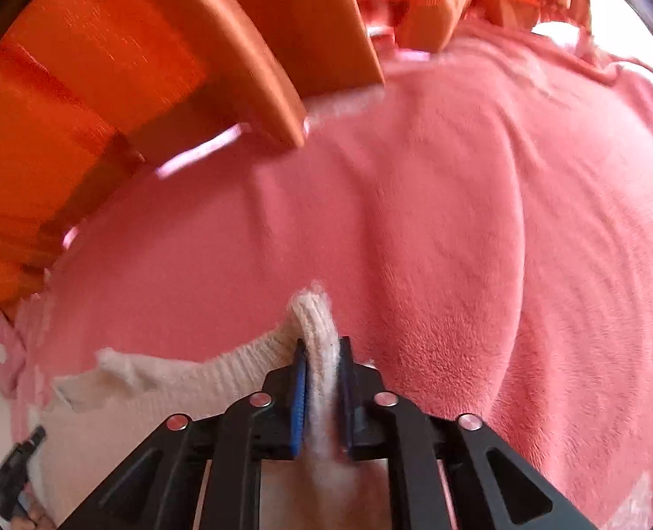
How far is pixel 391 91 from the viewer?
0.265 meters

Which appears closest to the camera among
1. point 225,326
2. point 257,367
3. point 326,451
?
point 326,451

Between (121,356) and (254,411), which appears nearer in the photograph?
(254,411)

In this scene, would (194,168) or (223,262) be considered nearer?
(223,262)

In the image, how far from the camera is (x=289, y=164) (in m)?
0.253

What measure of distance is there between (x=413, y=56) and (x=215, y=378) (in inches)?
17.23

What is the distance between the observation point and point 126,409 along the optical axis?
0.133m

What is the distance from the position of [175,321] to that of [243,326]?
2.97 inches

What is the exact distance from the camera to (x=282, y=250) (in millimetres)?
207

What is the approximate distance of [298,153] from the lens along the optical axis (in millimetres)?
257

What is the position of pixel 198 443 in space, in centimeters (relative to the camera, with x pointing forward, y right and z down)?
(6.0, -3.8, 5.2)

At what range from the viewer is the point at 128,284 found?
0.829ft

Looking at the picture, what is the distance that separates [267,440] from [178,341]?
6.75 inches

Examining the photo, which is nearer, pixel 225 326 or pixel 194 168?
pixel 225 326

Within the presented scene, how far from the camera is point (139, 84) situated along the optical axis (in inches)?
8.33

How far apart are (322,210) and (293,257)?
0.045 meters

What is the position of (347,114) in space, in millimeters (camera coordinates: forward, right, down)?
(265, 23, -167)

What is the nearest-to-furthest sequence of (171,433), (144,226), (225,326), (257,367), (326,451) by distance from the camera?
(171,433) → (326,451) → (257,367) → (225,326) → (144,226)

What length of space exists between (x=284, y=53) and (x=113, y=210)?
359 millimetres

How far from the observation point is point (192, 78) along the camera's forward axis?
23.4 cm

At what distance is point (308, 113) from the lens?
11.03 inches

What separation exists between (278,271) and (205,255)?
0.083 m

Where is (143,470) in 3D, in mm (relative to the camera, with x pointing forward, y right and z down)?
(45, -51, 56)
